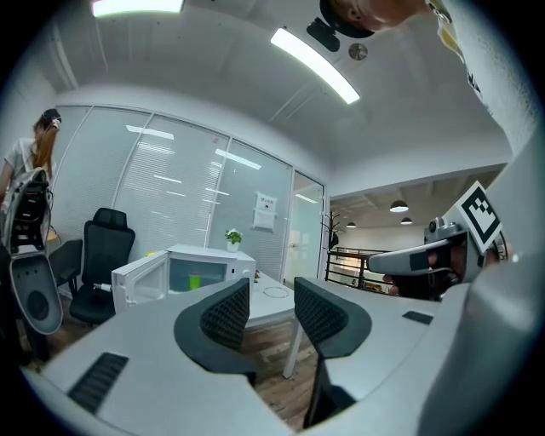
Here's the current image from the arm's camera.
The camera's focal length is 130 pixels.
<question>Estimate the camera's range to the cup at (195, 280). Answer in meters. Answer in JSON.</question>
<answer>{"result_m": 0.579}</answer>
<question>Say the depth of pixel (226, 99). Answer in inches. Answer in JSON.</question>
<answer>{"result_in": 63.1}</answer>
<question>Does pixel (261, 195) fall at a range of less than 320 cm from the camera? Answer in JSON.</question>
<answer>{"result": true}</answer>
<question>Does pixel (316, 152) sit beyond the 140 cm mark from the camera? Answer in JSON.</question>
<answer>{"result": true}</answer>
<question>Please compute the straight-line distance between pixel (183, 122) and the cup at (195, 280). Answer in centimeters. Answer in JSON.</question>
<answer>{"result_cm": 187.7}</answer>
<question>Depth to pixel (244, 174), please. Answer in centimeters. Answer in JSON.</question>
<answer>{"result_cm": 170.9}</answer>
